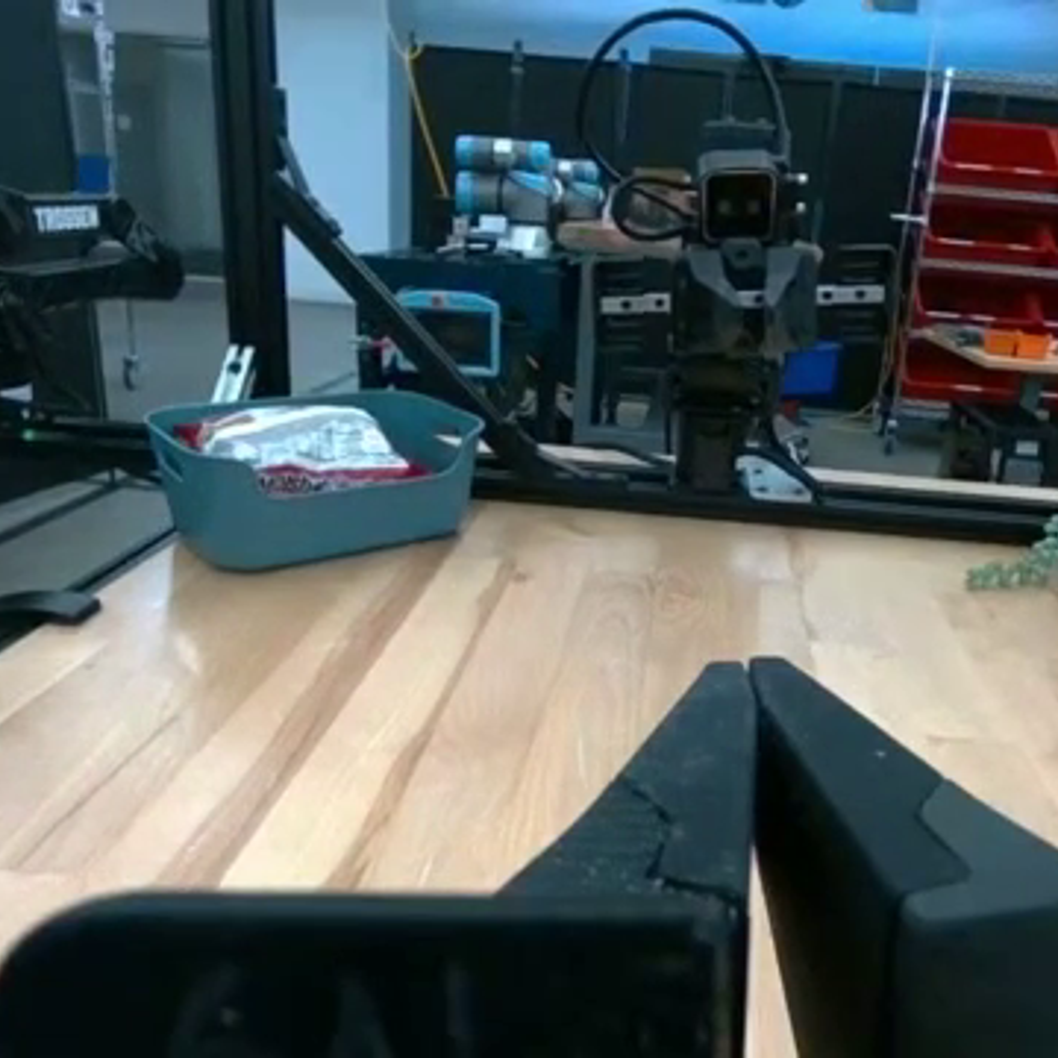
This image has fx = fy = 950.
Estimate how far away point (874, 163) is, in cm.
385.4
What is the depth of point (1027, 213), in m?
3.651
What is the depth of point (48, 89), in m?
2.824
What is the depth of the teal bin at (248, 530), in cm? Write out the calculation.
Real size ≈ 19.2 cm
Edges: (164, 491), (472, 468)
Size in the image = sqrt((472 - 164)^2 + (491 - 468)^2) = 309 px
Distance from the camera = focal length * real size / size in the image = 950 * 19.2 / 309 = 59.0 cm
